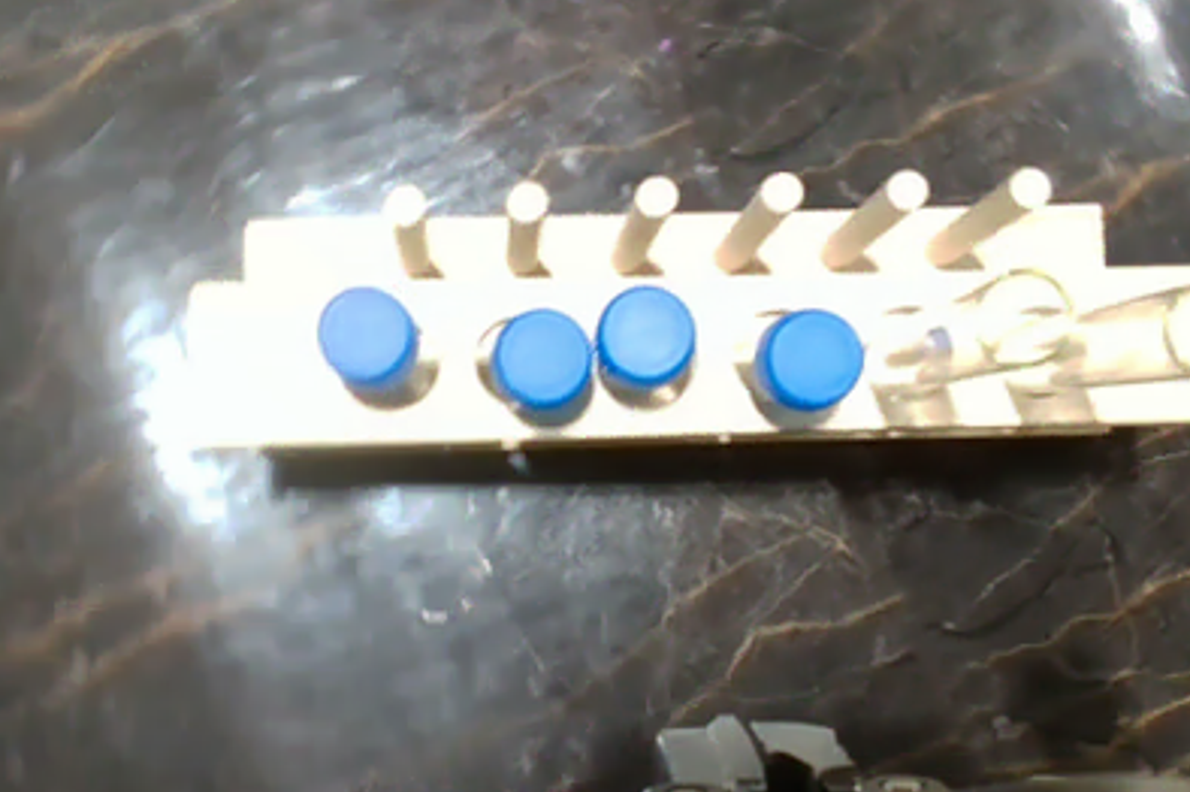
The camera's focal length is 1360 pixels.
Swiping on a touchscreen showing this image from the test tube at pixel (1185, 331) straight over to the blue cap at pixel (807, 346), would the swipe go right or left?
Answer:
Left.
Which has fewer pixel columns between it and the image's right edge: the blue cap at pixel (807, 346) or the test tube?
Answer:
The test tube.
